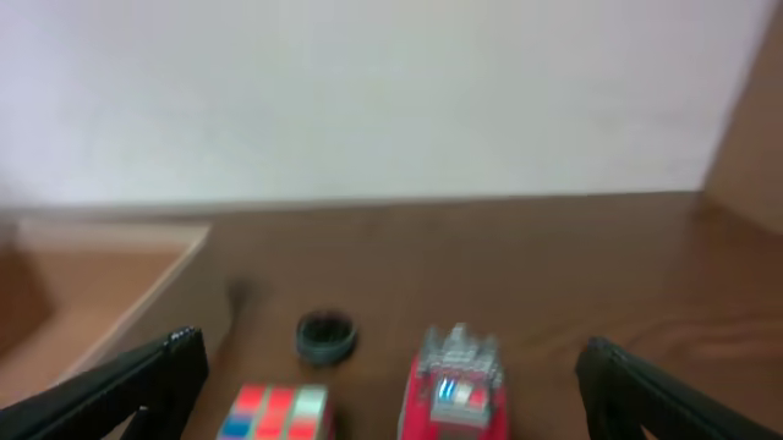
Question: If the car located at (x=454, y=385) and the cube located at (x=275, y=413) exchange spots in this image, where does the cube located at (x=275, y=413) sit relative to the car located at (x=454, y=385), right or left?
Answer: right

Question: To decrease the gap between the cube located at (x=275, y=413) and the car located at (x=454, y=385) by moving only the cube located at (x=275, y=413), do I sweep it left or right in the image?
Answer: right

